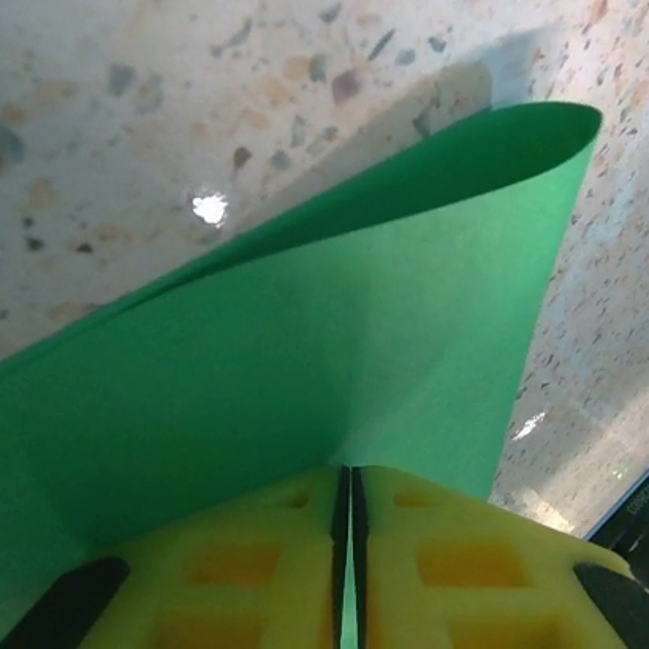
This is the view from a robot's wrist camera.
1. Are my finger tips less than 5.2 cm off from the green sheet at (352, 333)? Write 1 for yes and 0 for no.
1
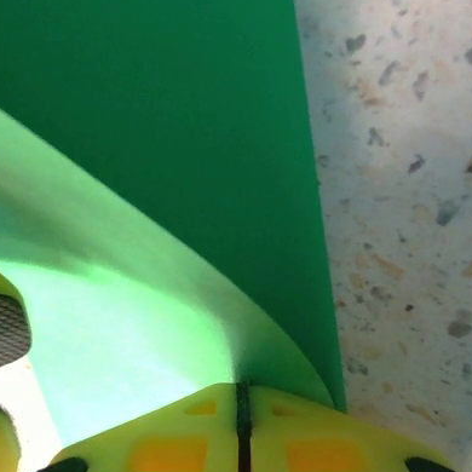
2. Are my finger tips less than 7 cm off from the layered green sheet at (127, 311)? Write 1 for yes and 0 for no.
1
